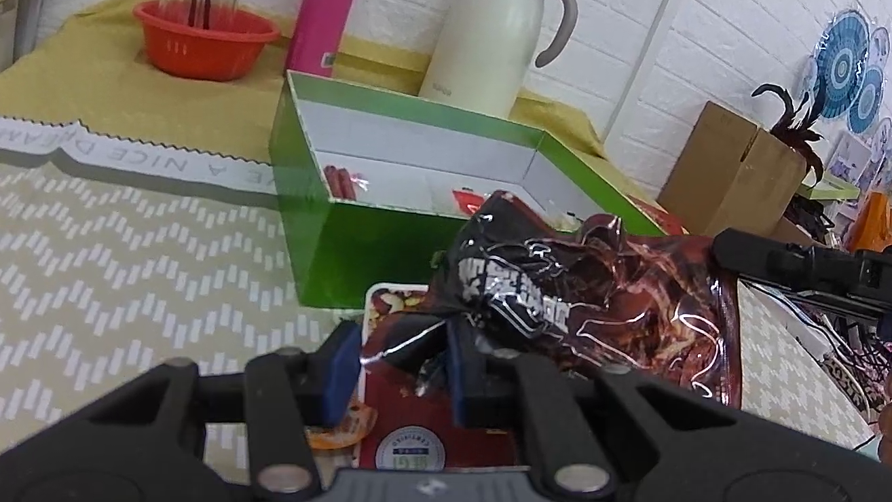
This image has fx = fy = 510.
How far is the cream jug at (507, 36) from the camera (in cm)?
67.9
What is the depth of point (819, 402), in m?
0.362
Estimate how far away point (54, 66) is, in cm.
40.7
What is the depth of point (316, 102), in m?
0.422
